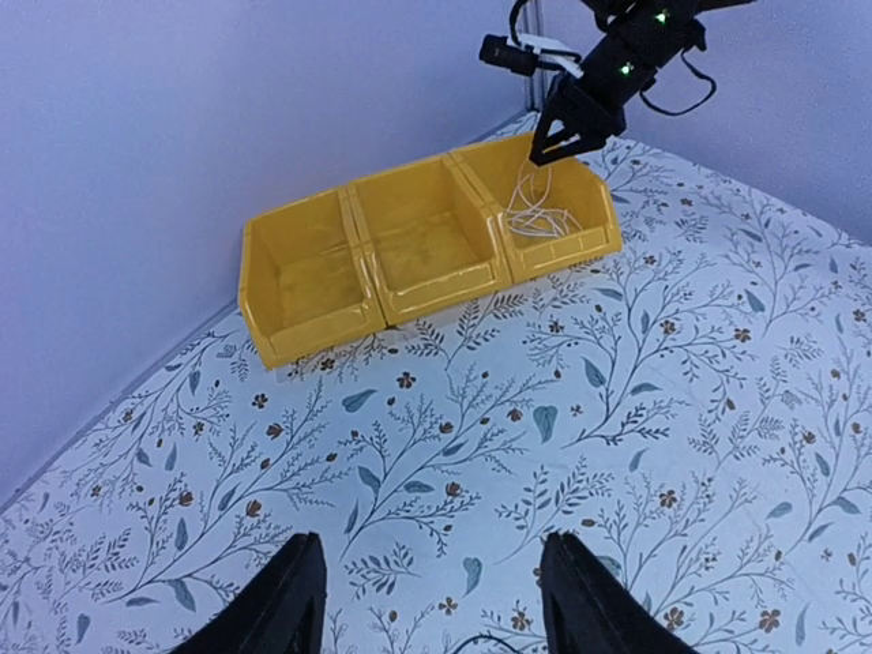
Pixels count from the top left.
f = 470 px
[request] How far are the gripper fingertips from the yellow plastic bin seen at (307, 293)? Use centimeters.
[reply] 43.1
